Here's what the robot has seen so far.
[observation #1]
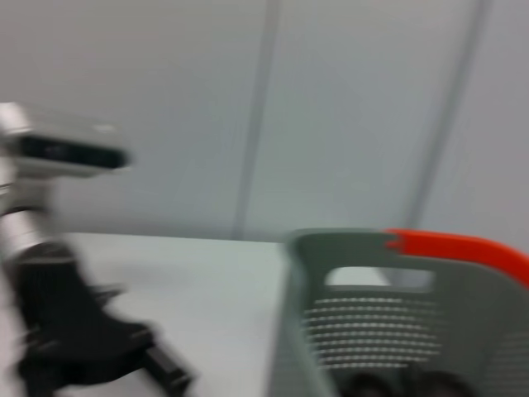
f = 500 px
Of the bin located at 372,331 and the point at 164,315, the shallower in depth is the bin located at 372,331.
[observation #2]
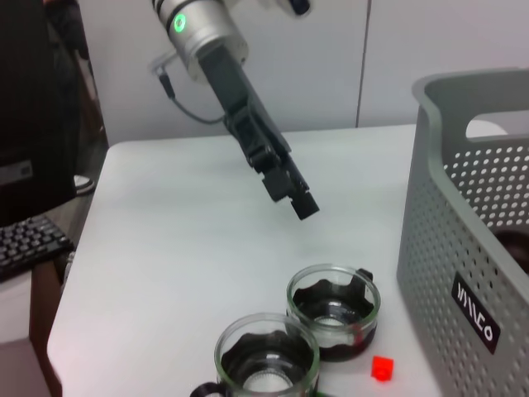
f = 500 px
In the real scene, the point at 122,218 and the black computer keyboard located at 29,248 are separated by three hundred twenty-six millimetres, point to point.
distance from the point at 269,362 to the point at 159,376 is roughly eighty-nine millimetres
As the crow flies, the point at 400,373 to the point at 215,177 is three hundred sixty-two millimetres.
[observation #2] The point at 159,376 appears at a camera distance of four hundred three millimetres.
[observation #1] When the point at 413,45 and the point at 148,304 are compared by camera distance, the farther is the point at 413,45.
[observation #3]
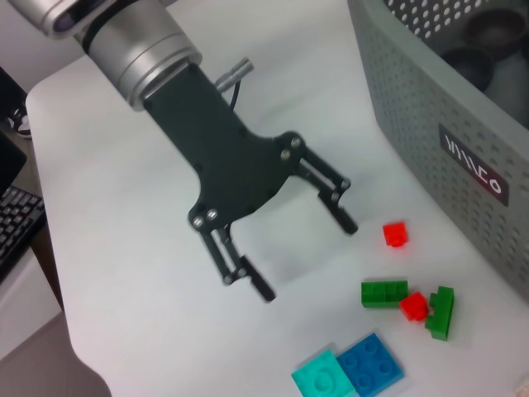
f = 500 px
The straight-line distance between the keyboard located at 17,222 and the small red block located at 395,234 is six hundred thirty-eight millimetres.
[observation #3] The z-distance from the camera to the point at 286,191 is four hundred twenty-eight millimetres.
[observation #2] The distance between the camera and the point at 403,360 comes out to four hundred eleven millimetres.
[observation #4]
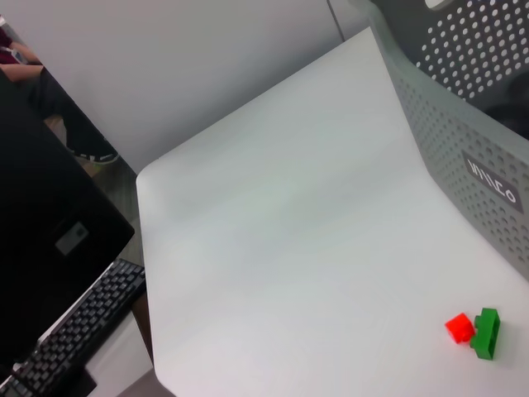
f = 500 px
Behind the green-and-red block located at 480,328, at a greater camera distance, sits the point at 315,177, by two hundred sixteen millimetres.
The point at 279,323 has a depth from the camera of four hundred thirty-nine millimetres.
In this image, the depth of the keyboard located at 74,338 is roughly eight hundred forty-three millimetres.
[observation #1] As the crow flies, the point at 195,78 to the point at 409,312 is four hundred nineteen millimetres.
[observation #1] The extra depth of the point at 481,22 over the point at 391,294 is two hundred thirty millimetres.
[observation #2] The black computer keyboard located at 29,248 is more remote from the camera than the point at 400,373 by four hundred twenty-six millimetres.
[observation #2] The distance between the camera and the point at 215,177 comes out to six hundred sixty-nine millimetres.
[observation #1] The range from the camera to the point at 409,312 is five hundred thirteen millimetres.
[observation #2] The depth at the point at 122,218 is five hundred ninety-two millimetres.
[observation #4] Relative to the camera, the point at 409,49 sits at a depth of four hundred thirty-one millimetres.
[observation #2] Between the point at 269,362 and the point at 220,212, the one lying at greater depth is the point at 220,212.
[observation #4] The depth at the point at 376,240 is four hundred fifty-three millimetres.
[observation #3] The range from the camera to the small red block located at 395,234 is three hundred sixty millimetres.
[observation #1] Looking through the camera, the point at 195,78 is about six hundred ninety-seven millimetres away.
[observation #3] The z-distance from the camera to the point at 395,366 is three hundred seventeen millimetres.
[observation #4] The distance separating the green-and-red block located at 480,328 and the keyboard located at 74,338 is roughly seven hundred one millimetres.
